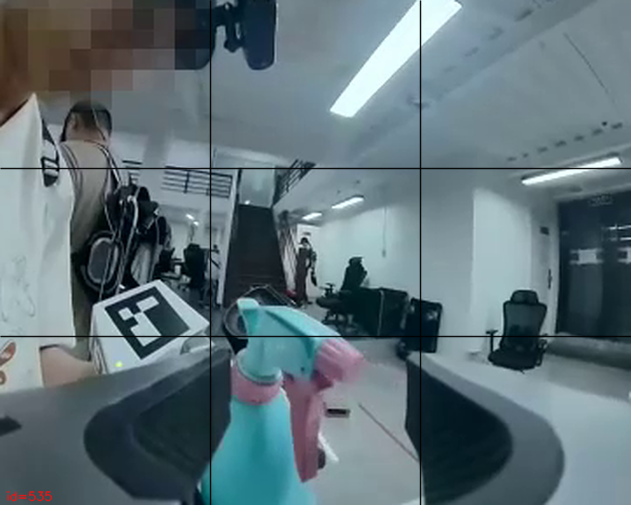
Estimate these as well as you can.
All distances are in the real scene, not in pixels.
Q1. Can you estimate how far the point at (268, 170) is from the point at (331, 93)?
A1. Estimated: 3.13 metres.

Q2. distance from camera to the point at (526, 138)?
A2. About 2.54 metres.

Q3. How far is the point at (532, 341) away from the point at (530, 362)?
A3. 0.36 metres or so.

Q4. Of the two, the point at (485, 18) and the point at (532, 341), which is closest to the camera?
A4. It looks like the point at (485, 18) is nearer.

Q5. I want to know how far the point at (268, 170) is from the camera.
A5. 5.26 metres.

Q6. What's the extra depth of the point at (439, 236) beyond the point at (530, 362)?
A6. 1.30 metres, approximately.

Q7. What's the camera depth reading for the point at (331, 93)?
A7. Estimated at 2.35 metres.

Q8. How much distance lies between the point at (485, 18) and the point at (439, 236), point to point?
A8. It's about 2.81 metres.

